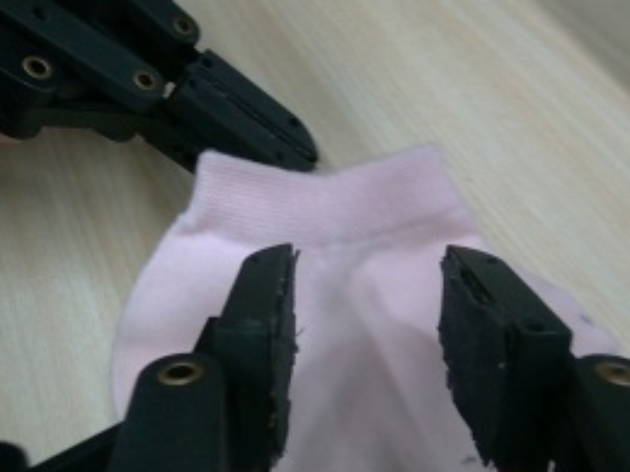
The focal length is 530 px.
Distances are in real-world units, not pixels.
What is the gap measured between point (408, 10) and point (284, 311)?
147 millimetres

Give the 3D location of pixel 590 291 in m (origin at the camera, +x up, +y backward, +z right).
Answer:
(-0.015, -0.140, 0.074)

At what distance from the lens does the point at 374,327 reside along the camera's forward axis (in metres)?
0.115

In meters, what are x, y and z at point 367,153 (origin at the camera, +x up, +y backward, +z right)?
(0.025, -0.163, 0.016)

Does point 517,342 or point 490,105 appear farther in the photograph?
point 490,105

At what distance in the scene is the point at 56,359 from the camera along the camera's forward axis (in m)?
0.141

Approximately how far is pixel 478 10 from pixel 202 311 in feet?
0.474

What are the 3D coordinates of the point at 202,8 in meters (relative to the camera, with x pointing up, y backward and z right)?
(0.083, -0.195, -0.041)

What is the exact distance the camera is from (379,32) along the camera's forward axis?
0.184 metres

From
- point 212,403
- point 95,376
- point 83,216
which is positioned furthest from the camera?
point 83,216

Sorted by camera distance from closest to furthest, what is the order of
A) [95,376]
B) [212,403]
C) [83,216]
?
[212,403] → [95,376] → [83,216]

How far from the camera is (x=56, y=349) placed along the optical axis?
142 millimetres

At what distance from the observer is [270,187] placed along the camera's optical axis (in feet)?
0.411

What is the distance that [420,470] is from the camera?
10.4 centimetres

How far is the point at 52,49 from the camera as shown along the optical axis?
0.109 meters

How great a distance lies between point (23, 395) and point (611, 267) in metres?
0.162

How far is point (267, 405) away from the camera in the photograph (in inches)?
2.78

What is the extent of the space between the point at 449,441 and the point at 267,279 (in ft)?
0.176

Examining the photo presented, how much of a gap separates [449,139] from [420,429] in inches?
3.64

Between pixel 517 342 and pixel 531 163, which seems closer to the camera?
pixel 517 342

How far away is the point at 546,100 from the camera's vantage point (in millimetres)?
168

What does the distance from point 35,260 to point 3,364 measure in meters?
0.031
